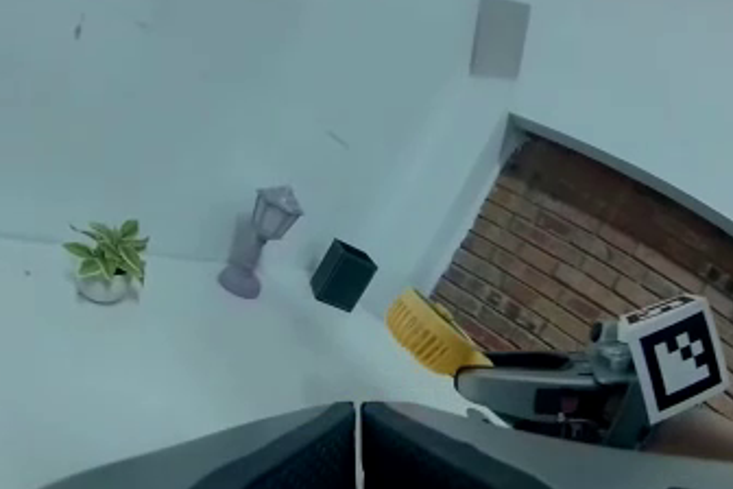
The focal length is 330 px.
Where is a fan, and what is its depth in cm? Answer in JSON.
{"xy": [428, 330], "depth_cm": 25.7}
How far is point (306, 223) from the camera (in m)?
0.705
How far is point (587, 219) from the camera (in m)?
0.852
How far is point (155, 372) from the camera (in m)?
0.285
